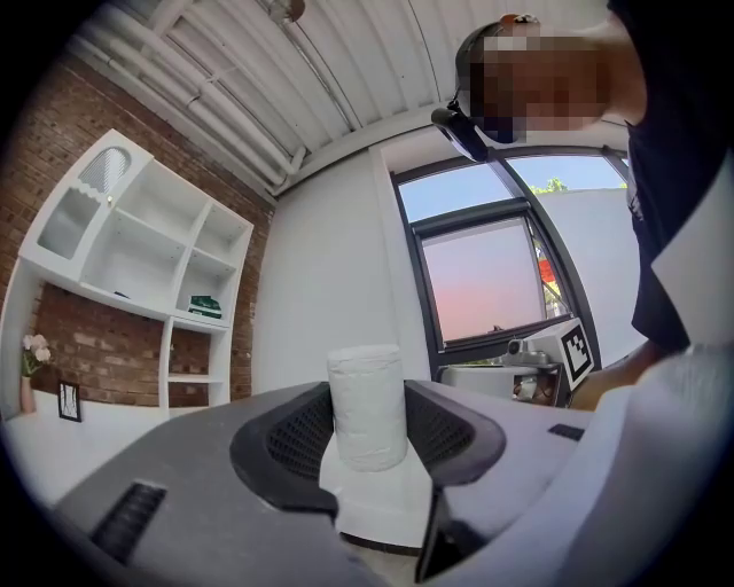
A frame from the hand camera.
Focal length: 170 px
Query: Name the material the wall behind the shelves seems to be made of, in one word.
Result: Brick
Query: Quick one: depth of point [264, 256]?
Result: roughly 144cm
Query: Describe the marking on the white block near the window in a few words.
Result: A black-and-white square marker pattern
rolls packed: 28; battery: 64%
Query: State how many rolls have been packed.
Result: 28 rolls have been packed.
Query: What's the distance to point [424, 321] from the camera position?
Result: roughly 95cm
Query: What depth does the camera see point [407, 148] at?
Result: roughly 125cm
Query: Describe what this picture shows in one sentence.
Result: A fisheye view from a gripper holding a white roll in a room with white shelves, a window and a person wearing a cap at the right.
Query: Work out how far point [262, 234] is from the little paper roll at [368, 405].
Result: roughly 183cm
